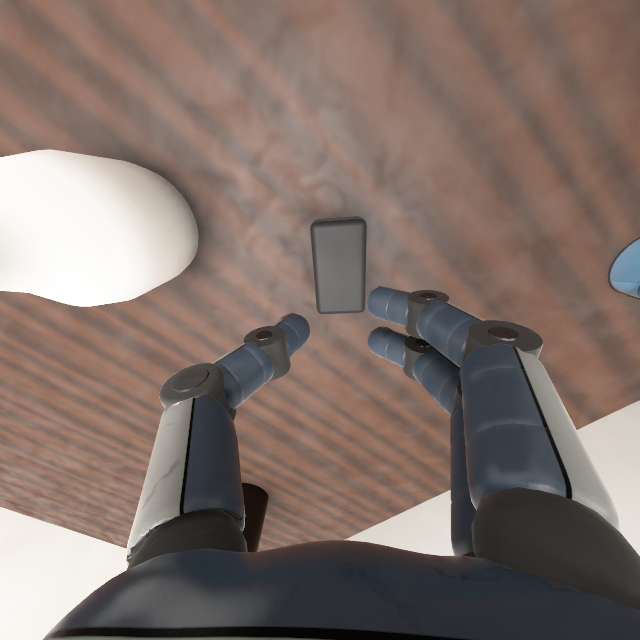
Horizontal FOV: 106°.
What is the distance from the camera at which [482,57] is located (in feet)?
0.58

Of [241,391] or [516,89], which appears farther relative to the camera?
[516,89]

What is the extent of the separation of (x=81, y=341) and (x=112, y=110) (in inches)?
10.96

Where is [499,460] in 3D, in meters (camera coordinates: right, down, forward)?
(0.030, 0.024, 0.040)

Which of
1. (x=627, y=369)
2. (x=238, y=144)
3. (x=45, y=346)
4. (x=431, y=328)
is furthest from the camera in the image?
(x=45, y=346)

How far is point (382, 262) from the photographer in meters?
0.25

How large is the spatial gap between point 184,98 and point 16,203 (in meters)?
0.15

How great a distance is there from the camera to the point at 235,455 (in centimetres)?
6.4

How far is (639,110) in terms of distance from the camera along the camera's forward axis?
0.18 m

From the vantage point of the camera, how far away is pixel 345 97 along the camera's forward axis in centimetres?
19.1

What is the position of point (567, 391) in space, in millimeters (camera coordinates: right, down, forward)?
(328, 95, 316)

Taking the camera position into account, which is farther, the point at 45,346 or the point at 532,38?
the point at 45,346

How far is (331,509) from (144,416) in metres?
0.40

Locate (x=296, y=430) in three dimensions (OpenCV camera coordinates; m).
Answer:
(-0.038, 0.177, 0.382)

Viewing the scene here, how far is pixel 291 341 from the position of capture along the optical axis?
0.11m

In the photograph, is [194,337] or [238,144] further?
[194,337]

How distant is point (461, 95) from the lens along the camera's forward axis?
0.613 ft

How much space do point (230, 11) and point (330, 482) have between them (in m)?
0.60

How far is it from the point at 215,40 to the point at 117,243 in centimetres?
17.0

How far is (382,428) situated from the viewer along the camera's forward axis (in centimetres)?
36.9

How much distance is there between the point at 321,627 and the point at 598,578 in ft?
0.10

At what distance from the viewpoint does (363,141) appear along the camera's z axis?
0.20m

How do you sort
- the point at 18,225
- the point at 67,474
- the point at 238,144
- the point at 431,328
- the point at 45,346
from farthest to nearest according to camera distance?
1. the point at 67,474
2. the point at 45,346
3. the point at 238,144
4. the point at 18,225
5. the point at 431,328
